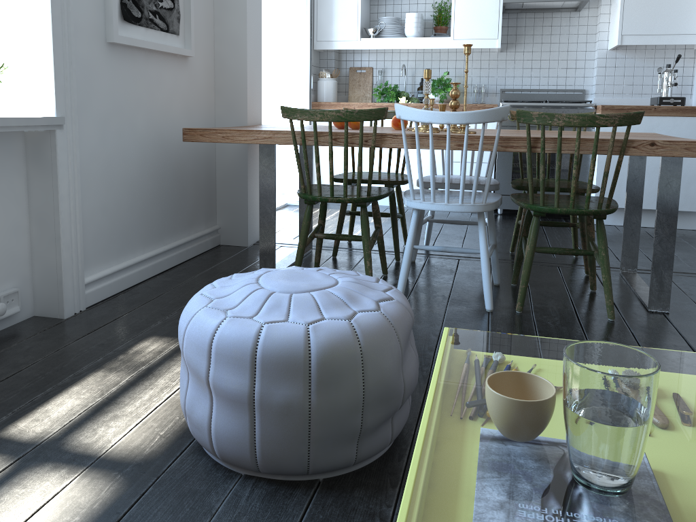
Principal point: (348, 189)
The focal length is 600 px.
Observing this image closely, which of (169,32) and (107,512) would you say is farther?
(169,32)

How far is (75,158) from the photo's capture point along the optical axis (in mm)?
2305

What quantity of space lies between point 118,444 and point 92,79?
152 cm

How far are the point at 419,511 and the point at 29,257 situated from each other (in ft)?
30.0

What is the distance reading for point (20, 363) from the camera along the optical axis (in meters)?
1.89

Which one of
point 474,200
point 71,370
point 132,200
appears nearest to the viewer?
point 71,370

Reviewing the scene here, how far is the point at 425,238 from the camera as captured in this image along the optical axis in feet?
11.8

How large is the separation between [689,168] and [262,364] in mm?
3951

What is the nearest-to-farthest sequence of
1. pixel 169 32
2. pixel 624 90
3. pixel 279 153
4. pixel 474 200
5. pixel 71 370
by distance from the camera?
pixel 71 370
pixel 474 200
pixel 169 32
pixel 624 90
pixel 279 153

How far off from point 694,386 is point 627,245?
5389 millimetres

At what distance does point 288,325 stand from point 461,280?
1765 millimetres

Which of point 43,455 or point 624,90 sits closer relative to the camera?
point 43,455

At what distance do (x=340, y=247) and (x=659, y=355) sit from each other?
451cm

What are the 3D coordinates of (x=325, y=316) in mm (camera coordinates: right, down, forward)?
(-51, 282, 1332)

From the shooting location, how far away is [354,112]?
245 centimetres

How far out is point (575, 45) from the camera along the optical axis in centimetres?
505

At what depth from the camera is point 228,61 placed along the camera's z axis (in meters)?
3.43

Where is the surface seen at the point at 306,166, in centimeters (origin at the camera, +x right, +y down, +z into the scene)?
(-18, -10, 257)

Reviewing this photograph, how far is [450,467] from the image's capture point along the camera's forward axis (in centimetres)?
944

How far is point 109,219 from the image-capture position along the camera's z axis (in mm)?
2564

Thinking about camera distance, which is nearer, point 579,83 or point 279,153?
point 579,83

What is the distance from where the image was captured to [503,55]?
520 centimetres

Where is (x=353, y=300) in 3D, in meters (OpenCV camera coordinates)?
(0.01, 0.26, 1.41)
